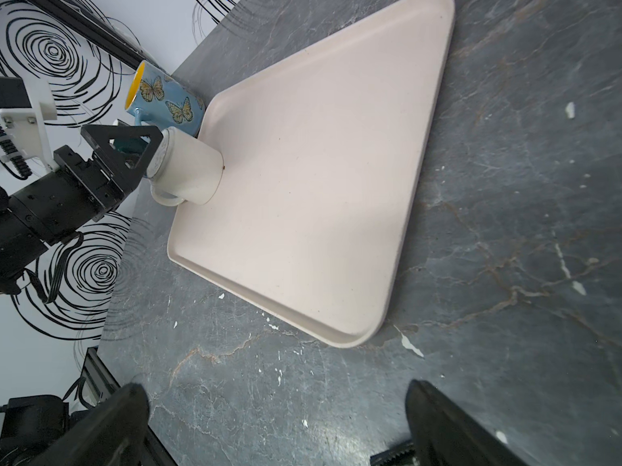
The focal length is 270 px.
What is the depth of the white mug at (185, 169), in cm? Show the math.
Real size ≈ 10.7 cm
Edge pixels: (171, 206), (197, 139)
Size in pixels = √((197 − 171)² + (206 − 139)²) = 72 px
Depth = focal length × real size ÷ size in pixels = 270 × 10.7 ÷ 72 = 40.1 cm
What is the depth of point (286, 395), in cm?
23.2
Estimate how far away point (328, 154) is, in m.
0.259
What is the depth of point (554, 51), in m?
0.156
